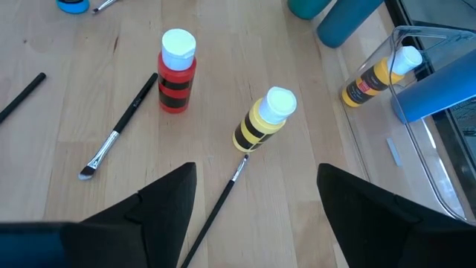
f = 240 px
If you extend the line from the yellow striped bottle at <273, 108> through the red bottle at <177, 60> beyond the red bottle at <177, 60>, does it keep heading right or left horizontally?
Left
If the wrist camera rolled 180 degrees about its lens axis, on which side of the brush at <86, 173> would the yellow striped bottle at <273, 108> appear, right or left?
Left
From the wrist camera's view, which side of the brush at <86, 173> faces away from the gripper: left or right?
Left
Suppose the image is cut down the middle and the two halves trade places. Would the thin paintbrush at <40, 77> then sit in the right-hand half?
Yes
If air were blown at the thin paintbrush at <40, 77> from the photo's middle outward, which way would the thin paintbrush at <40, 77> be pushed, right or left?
Left
